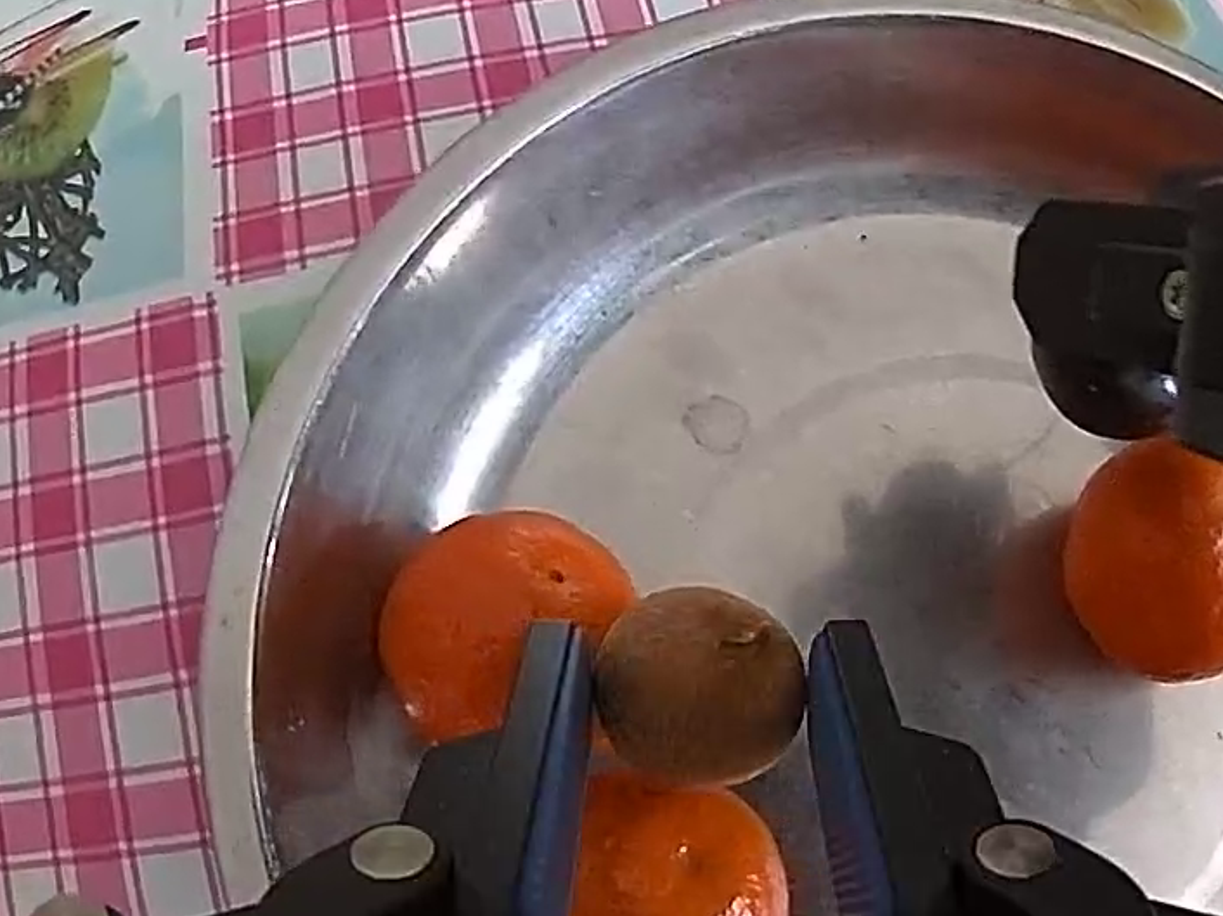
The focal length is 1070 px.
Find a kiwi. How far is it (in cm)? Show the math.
Pixel: (697, 672)
Edges: (699, 587), (699, 785)
Size in pixels = 785 − 587 = 198 px
Physical size ≈ 2.3 cm
Distance = focal length × physical size ÷ size in pixels = 1070 × 2.3 ÷ 198 = 12.4 cm
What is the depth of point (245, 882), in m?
0.11
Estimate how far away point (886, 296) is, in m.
0.19
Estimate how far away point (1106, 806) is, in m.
0.16
